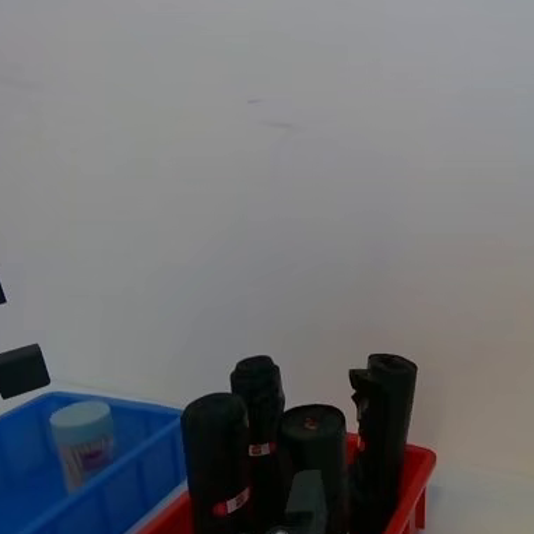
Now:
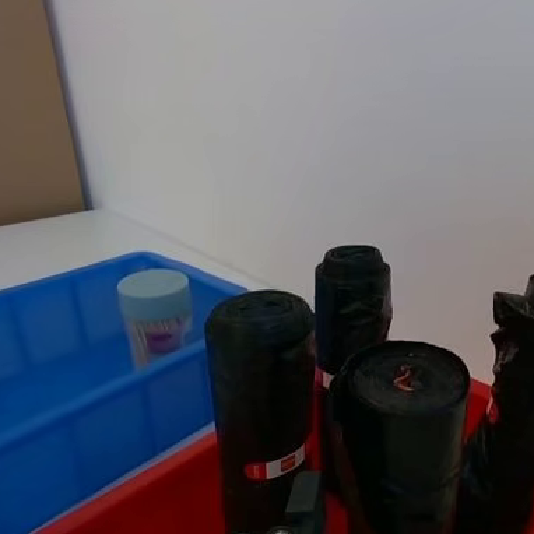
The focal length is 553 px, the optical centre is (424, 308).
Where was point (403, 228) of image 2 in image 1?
[272, 337]
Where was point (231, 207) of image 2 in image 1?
[115, 342]
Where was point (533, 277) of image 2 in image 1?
[370, 356]
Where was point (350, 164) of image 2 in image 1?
[223, 296]
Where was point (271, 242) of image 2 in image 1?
[157, 365]
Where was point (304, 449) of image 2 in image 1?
[248, 490]
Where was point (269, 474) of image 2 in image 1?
[229, 509]
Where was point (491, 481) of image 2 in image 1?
[368, 490]
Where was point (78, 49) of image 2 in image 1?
out of view
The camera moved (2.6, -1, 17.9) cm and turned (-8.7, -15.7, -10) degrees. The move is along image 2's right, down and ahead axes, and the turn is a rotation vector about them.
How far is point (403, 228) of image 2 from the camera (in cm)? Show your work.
Same point in image 1: (272, 337)
Lens distortion: small
Corrected for the turn = (272, 337) rotated by (8.7, 15.7, 10) degrees = (431, 240)
Disparity in x = 431 - 403 = 28 px
Pixels from centre = 431 - 424 = 7 px
Depth = (focal length × move right - pixels from centre × move ahead) / disparity = (553 × 2.6 - 7 × 17.9) / 28 = (1437.8 - 125.3) / 28 = 1312.5 / 28 = 46.9 cm
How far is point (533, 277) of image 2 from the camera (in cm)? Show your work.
Same point in image 1: (370, 356)
Lens distortion: small
Corrected for the turn = (370, 356) rotated by (8.7, 15.7, 10) degrees = (522, 275)
Disparity in x = 522 - 533 = -11 px
Pixels from centre = 522 - 424 = 98 px
Depth = (focal length × move right - pixels from centre × move ahead) / disparity = (553 × 2.6 - 98 × 17.9) / (-11) = (1437.8 - 1754.2) / (-11) = -316.4 / (-11) = 28.8 cm
